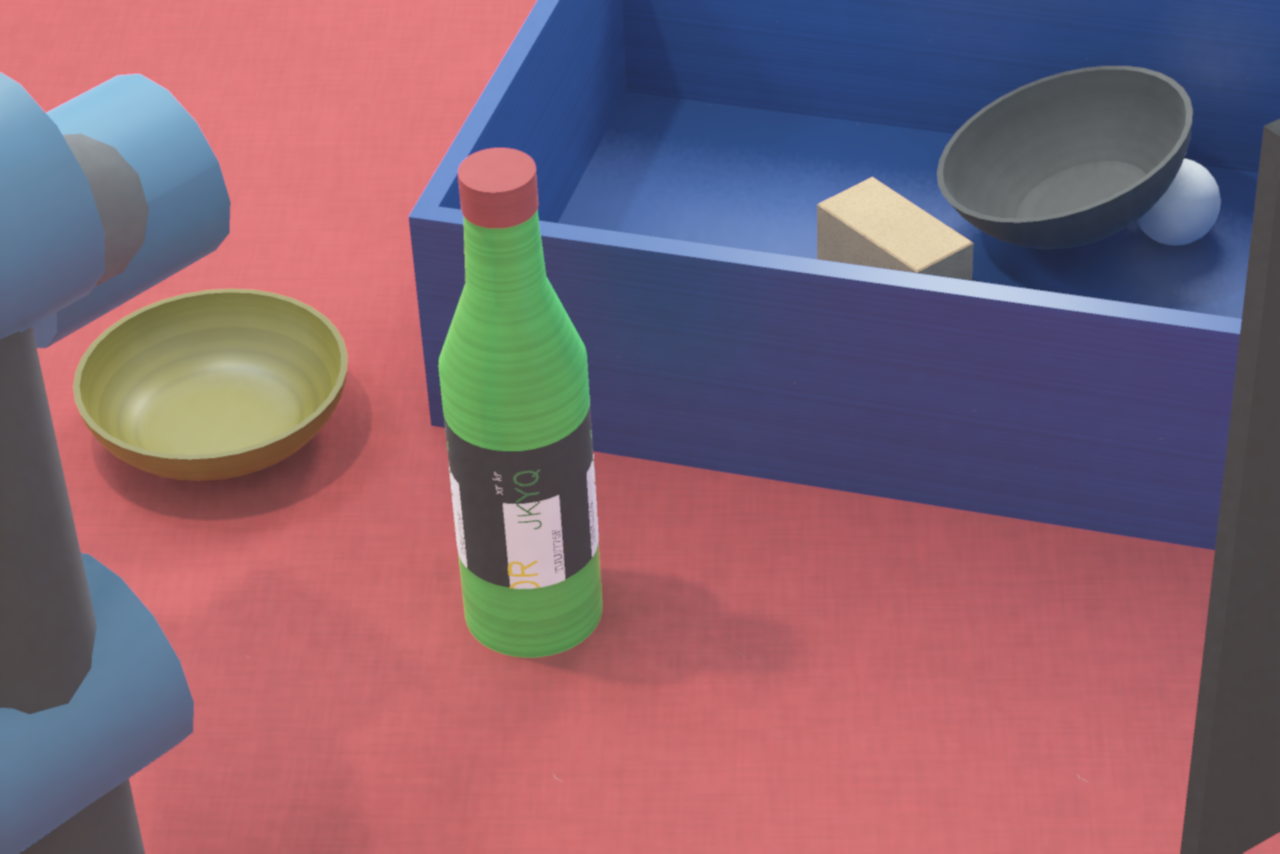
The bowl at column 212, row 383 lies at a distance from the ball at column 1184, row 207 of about 1.6 feet.
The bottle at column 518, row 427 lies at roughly 3.8 feet from the camera.
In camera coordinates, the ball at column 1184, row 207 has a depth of 4.7 feet.
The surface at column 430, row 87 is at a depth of 5.2 feet.
